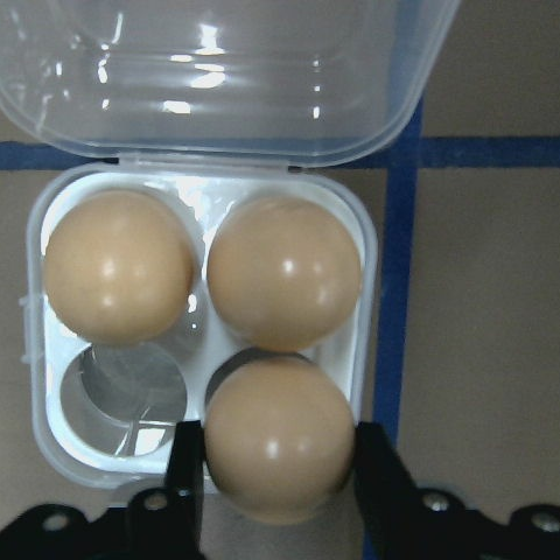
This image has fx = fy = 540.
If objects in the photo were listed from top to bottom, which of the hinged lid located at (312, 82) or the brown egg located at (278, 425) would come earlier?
the hinged lid
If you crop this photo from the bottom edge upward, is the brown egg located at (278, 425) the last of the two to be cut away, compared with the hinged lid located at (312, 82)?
no
